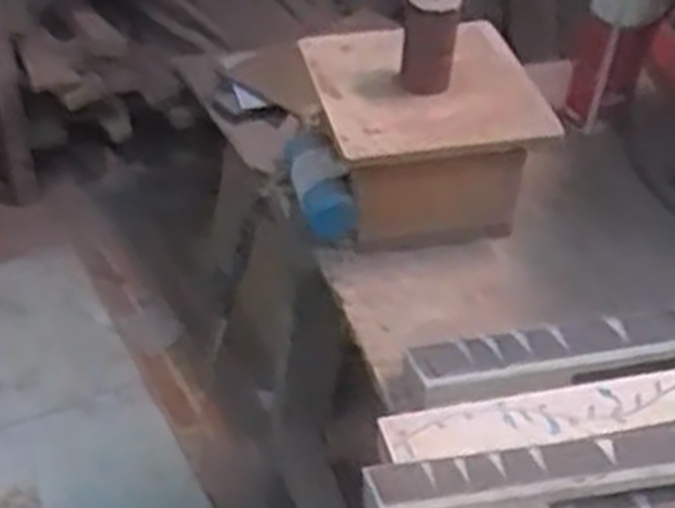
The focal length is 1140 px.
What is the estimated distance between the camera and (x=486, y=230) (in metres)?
1.118

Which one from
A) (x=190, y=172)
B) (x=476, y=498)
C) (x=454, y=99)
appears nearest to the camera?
(x=476, y=498)

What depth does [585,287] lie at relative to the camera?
43.21 inches

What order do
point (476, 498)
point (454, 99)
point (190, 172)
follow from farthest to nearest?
1. point (190, 172)
2. point (454, 99)
3. point (476, 498)

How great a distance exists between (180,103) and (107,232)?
0.321 meters

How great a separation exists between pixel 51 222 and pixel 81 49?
34.4cm

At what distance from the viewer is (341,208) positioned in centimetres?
105.2

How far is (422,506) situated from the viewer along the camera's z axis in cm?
81.1

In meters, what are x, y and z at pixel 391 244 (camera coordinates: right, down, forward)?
(0.051, -0.008, 1.100)

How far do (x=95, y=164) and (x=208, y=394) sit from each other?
0.645 meters

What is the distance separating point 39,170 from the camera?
7.385 feet

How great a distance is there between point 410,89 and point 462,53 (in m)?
0.084

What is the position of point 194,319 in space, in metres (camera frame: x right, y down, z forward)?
(-0.241, 0.110, 1.914)

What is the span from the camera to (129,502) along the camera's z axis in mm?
1707

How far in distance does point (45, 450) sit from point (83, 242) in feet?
1.567

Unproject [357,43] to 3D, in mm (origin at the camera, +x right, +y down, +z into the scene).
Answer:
(18, -204, 1124)

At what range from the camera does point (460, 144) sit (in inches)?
40.01

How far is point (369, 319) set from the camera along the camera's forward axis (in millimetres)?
1027

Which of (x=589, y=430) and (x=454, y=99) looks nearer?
(x=589, y=430)

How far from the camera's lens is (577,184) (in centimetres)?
118.3

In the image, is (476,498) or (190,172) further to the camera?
(190,172)

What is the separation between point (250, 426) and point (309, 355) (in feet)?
0.494
